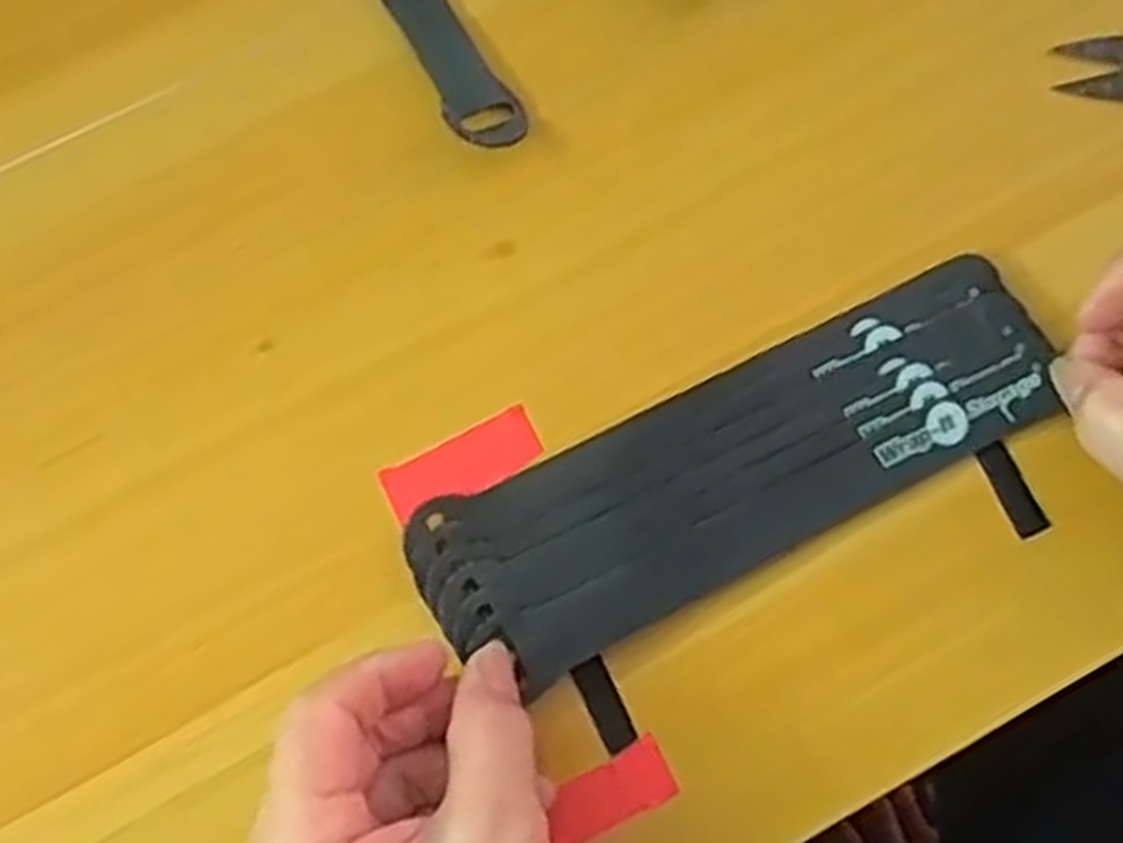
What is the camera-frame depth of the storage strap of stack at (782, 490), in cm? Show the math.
Edges: (431, 590), (1055, 386)
Real size across the view ~ 19.8 cm
Apparent size = sqrt((1055 - 431)**2 + (590 - 386)**2) = 656 px
Focal length ~ 1180 px
Depth = focal length * real size / apparent size = 1180 * 19.8 / 656 = 35.6 cm
